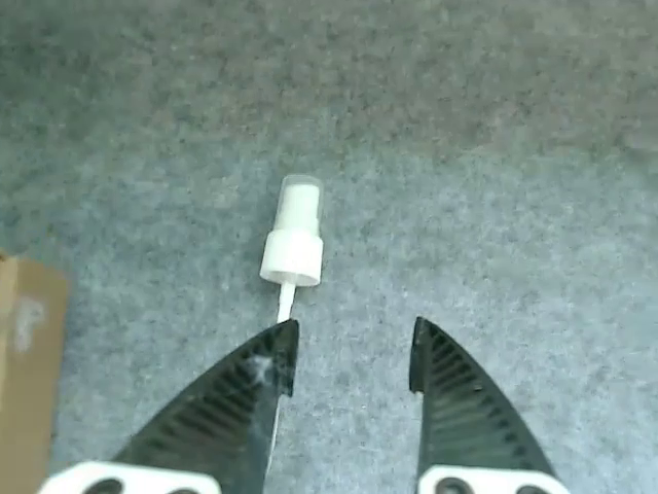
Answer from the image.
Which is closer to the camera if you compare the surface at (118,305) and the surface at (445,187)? Should be the surface at (118,305).
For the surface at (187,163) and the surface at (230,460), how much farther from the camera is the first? Around 0.114 m deeper.
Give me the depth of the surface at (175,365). 0.176 m, roughly.
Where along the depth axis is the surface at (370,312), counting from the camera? I'd estimate 0.190 m.
